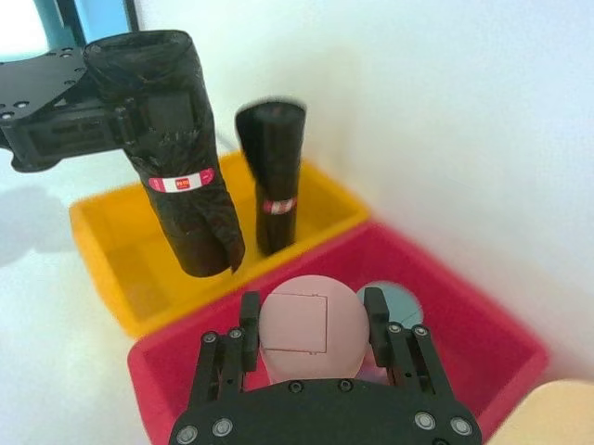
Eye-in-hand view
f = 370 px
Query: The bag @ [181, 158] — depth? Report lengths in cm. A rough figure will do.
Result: 19 cm.
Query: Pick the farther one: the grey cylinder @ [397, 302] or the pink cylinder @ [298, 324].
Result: The grey cylinder.
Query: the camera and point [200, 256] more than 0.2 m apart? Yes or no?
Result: Yes.
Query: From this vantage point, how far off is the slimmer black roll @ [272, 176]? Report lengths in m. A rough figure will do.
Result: 0.32 m.
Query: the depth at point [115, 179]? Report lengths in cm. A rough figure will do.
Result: 47 cm.
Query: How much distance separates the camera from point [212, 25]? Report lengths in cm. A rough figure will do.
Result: 48 cm.
